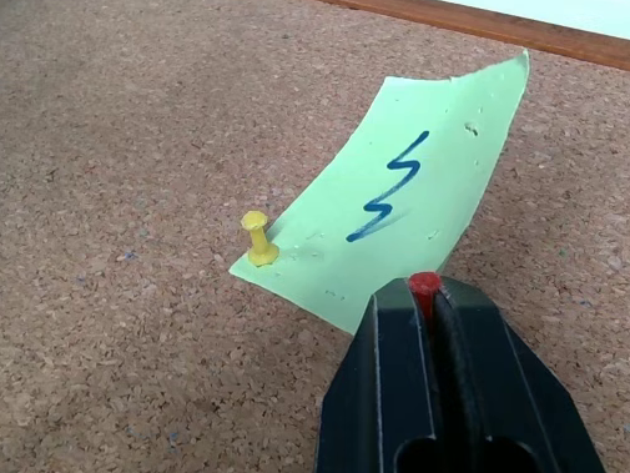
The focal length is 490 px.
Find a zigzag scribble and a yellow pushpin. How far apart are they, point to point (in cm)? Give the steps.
Zigzag scribble: pixel (387, 207), depth ≈ 13.9 cm
Yellow pushpin: pixel (257, 237), depth ≈ 12.1 cm
Difference across the image ≈ 3.4 cm
Depth difference = 13.9 - 12.1 = 1.8 cm
Distance = √(difference across the image² + depth difference²) = √(3.4² + 1.8²) = 3.8 cm
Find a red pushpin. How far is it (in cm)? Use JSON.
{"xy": [426, 283], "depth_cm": 9.7}
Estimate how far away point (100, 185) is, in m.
0.148
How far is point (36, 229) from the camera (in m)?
0.137
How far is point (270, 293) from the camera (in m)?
0.121
